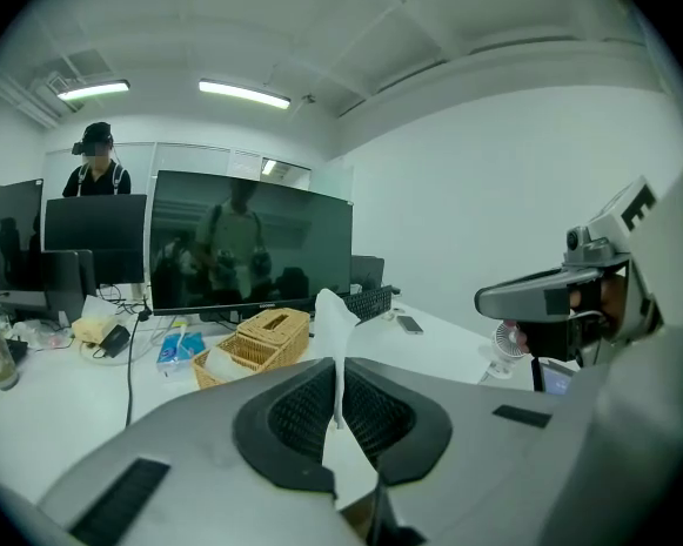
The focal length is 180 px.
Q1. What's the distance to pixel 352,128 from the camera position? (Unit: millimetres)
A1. Around 2639 mm.

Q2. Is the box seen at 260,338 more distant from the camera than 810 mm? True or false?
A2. False.

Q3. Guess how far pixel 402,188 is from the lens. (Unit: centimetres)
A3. Somewhere near 173.4 cm.

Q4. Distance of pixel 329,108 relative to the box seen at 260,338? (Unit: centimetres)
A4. Close to 412.0 cm.

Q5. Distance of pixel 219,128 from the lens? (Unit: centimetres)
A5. Estimated at 183.1 cm.

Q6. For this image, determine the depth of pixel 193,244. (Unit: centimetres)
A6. It's about 35.2 cm away.

